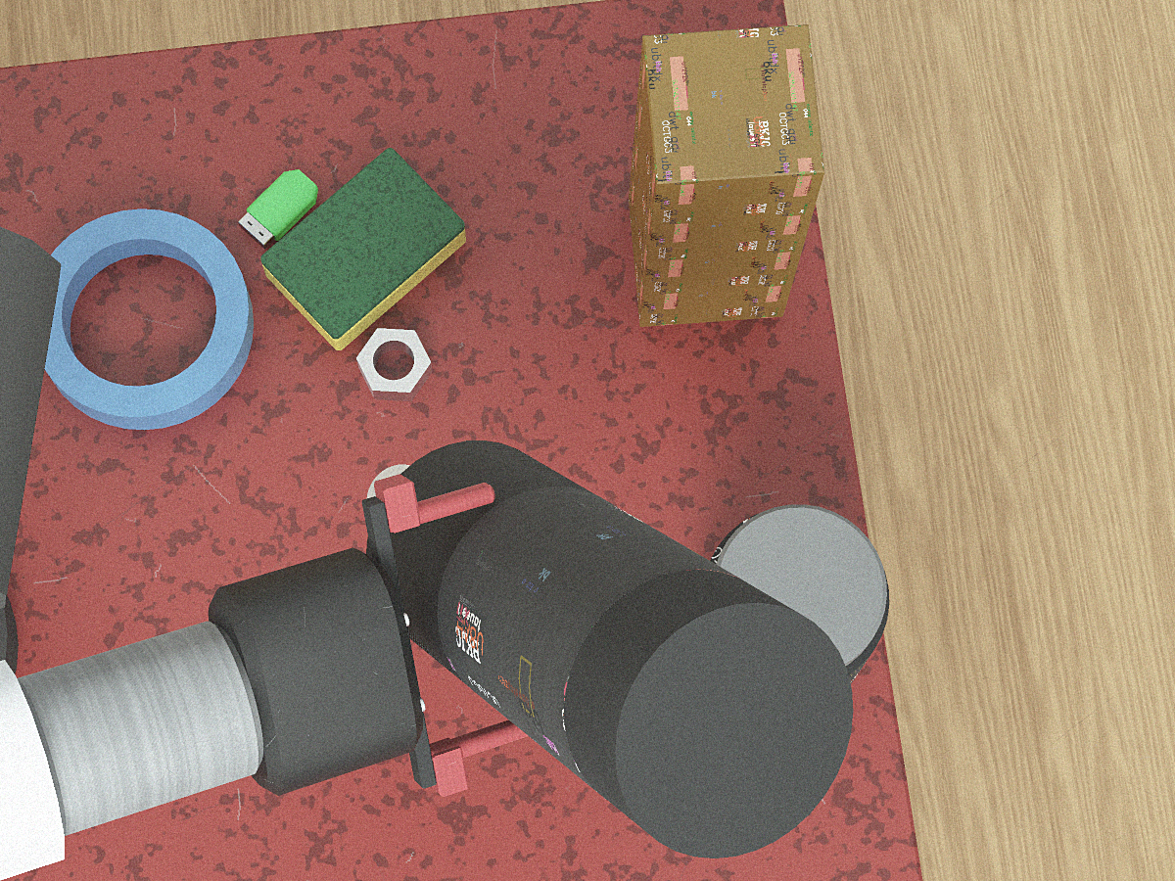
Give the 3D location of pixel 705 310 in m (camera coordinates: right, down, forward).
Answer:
(0.058, -0.064, 1.302)

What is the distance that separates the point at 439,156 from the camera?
1.342m

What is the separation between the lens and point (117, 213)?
1306 millimetres

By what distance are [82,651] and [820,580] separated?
0.366 m

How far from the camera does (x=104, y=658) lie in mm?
928

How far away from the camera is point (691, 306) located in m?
1.294

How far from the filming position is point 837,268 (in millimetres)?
2288

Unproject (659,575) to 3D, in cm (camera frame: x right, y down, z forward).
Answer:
(2.4, 4.5, 88.2)

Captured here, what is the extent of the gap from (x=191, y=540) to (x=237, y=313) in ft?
0.373

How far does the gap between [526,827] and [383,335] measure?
0.825 feet

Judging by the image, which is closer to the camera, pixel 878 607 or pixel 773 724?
pixel 773 724

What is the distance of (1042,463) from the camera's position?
2246 mm

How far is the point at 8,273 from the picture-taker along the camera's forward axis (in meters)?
0.779

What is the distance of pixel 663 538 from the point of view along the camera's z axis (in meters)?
0.929

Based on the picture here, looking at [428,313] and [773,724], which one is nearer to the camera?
[773,724]

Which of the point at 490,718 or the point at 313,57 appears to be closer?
the point at 490,718

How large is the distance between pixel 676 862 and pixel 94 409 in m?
0.357

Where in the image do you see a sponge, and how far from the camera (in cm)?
(364, 249), 130.1 cm
